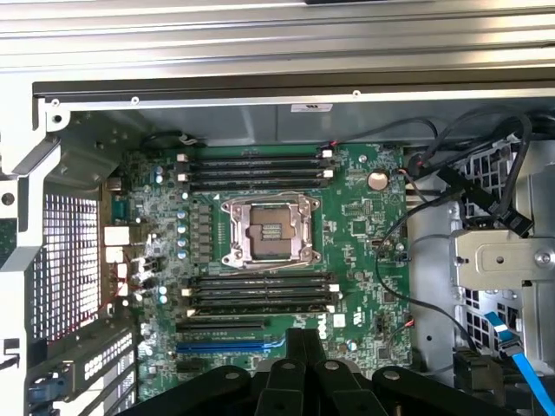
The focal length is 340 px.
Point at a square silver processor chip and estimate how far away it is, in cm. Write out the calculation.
Pixel: (270, 224)
Opposite edges: (231, 231), (311, 230)
Size in the image = √((311 - 231)² + (231 - 230)²) = 80 px
Real size ≈ 8.2 cm
Distance = focal length · real size / size in the image = 340 · 8.2 / 80 = 34.8 cm
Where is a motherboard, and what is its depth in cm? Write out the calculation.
Pixel: (251, 242)
Opposite edges: (127, 276), (405, 249)
Size in the image = √((405 - 127)² + (276 - 249)²) = 279 px
Real size ≈ 28.9 cm
Distance = focal length · real size / size in the image = 340 · 28.9 / 279 = 35.2 cm
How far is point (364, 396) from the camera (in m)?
0.09
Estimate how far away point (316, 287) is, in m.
0.35
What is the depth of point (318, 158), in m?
0.35
